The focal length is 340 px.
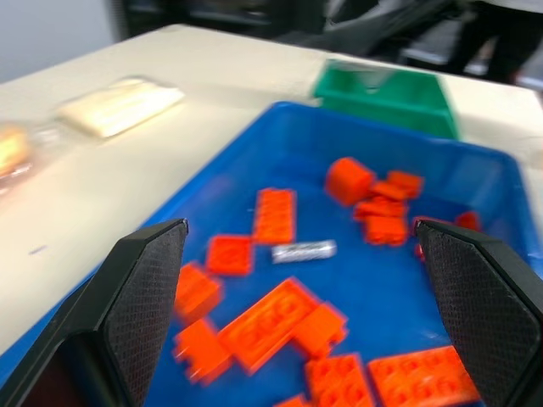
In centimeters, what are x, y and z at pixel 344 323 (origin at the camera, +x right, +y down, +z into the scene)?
(4.5, 7.3, 20.4)

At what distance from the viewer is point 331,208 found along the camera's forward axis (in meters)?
0.304

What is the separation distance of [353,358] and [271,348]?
48 millimetres

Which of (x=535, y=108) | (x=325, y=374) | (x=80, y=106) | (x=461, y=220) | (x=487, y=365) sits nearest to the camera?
(x=487, y=365)

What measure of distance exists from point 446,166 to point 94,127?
1.259 ft

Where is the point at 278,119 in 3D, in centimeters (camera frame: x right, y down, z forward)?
(0.8, -8.9, 34.2)

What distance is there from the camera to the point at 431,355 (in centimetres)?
19.6

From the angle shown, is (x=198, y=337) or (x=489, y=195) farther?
(x=489, y=195)

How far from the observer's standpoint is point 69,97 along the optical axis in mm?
477

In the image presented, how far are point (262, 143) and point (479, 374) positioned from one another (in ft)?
0.889

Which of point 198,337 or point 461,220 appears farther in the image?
point 461,220

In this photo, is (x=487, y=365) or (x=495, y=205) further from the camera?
(x=495, y=205)

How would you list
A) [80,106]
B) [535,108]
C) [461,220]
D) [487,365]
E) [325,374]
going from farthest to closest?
1. [535,108]
2. [80,106]
3. [461,220]
4. [325,374]
5. [487,365]

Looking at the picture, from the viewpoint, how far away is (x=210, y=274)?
23.8 centimetres

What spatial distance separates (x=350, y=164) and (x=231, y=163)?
11.1cm

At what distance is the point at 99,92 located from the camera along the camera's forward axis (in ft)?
1.417

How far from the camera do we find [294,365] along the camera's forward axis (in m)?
0.196

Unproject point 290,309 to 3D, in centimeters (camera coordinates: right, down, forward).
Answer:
(1.2, 6.6, 21.3)

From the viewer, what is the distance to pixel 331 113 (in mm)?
334

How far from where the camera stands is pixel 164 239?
8.3 cm

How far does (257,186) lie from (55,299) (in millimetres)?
185

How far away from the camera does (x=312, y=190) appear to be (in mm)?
322

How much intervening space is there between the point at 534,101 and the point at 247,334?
65.5 centimetres
